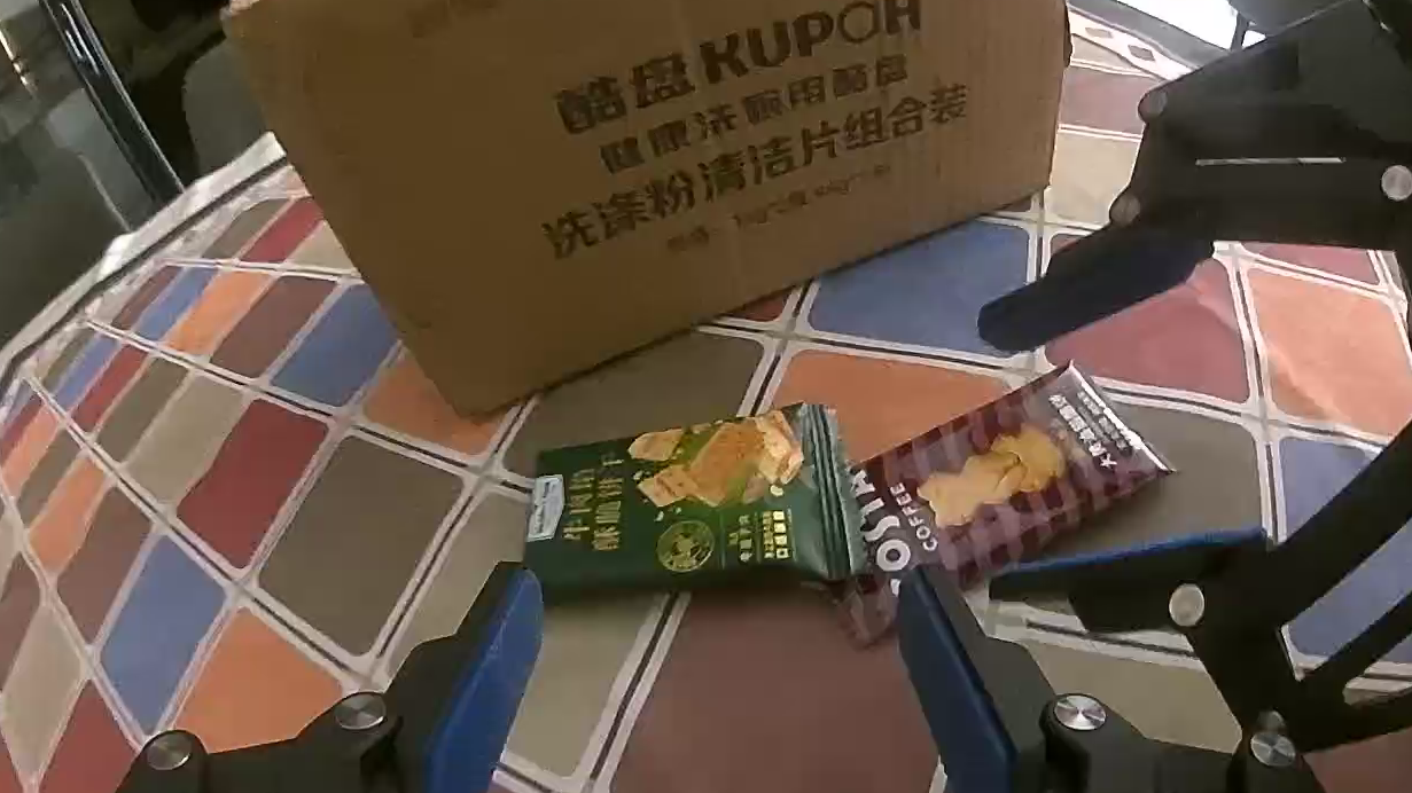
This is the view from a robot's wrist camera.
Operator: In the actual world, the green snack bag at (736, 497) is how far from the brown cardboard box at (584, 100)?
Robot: The distance is about 105 mm.
